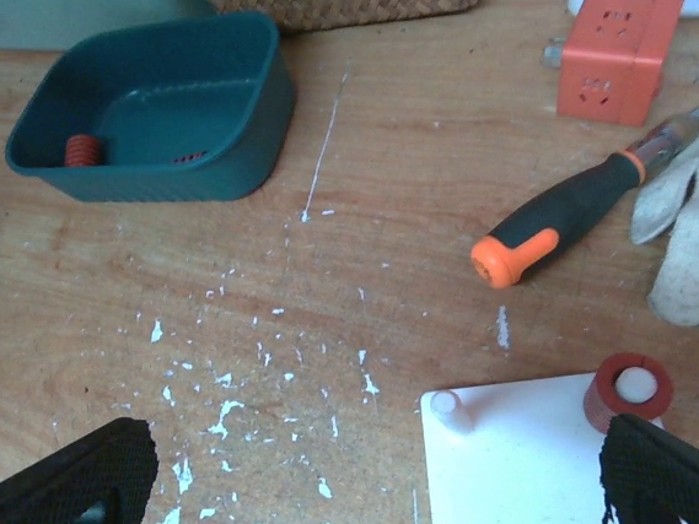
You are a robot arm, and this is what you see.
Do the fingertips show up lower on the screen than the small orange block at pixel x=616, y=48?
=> Yes
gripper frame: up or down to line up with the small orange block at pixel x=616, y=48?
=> Up
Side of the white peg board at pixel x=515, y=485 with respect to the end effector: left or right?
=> Right
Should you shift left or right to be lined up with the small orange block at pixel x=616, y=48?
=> Right
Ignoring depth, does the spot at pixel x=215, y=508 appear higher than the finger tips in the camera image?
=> No
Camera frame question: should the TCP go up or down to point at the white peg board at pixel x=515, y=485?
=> Down
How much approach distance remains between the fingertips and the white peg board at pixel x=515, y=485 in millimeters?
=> 97 mm
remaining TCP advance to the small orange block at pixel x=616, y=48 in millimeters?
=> 252 mm
